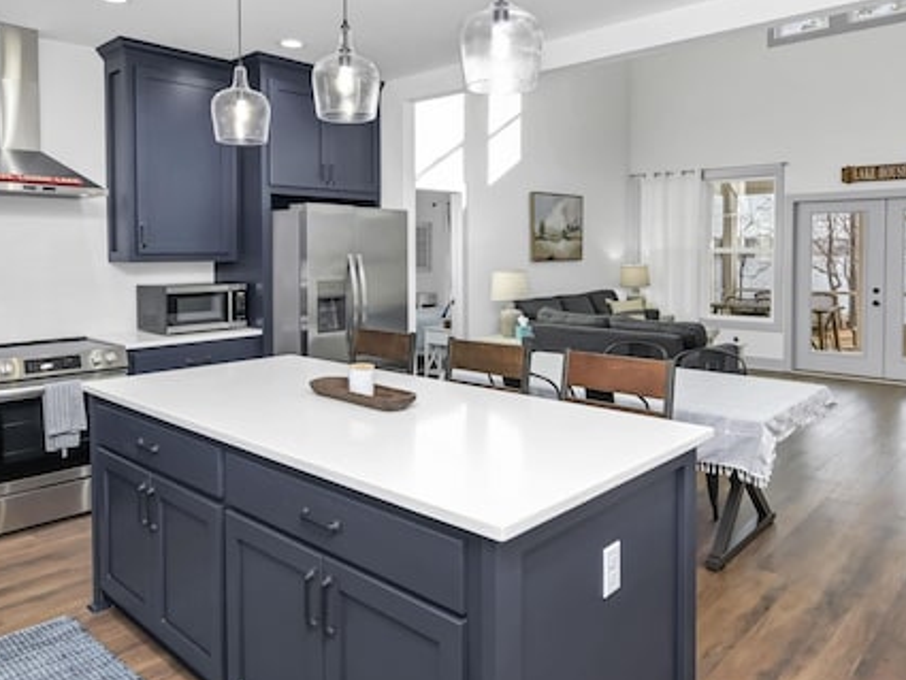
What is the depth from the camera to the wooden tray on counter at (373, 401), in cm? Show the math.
Edge pixels: (309, 383), (413, 404)
Physical size across the line of sight: about 34.9 cm
Size in pixels = sqrt((413 - 309)^2 + (404 - 383)^2) = 106 px
Focal length: about 720 px
Distance from the camera = focal length * physical size / size in pixels = 720 * 34.9 / 106 = 237.1 cm
